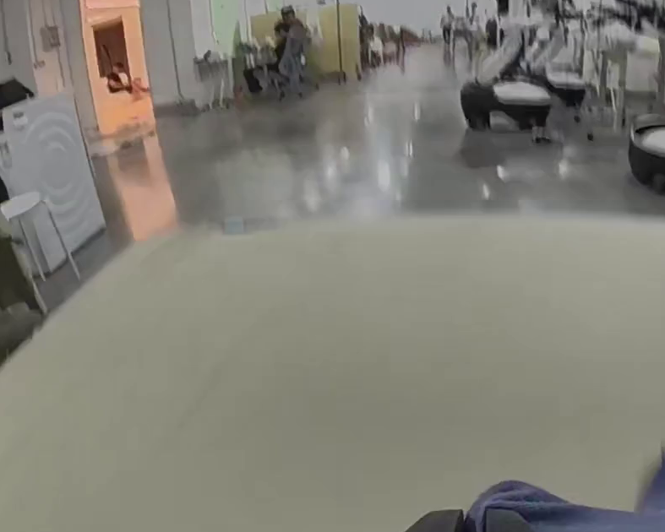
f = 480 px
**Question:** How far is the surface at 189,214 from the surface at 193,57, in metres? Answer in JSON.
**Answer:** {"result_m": 4.741}

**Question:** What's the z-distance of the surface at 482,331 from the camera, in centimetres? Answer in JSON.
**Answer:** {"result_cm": 58.4}

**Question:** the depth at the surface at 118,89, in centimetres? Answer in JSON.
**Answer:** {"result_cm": 705.8}

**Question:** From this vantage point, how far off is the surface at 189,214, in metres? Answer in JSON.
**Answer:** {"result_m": 2.774}

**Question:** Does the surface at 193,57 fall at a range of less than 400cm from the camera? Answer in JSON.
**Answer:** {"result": false}

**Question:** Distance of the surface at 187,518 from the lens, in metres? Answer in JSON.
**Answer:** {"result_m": 0.408}

